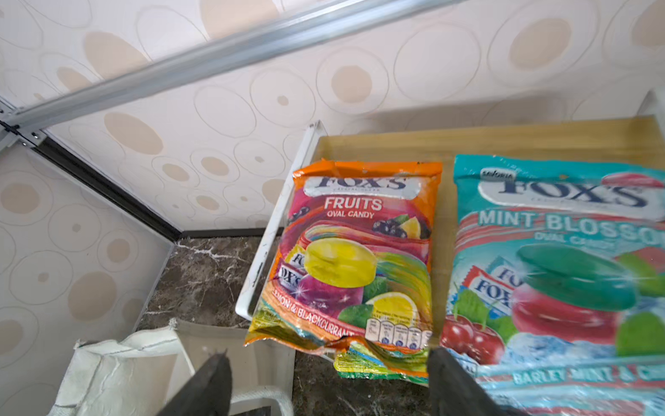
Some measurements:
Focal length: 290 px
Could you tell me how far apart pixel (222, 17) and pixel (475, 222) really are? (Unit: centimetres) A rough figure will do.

approximately 36 centimetres

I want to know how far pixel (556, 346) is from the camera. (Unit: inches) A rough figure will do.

approximately 6 inches

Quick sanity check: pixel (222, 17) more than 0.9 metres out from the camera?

nope

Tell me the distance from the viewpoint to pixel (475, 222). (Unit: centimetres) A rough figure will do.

approximately 19 centimetres

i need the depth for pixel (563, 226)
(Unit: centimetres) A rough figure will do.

approximately 17 centimetres

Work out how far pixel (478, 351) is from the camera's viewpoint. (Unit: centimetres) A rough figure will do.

approximately 16 centimetres

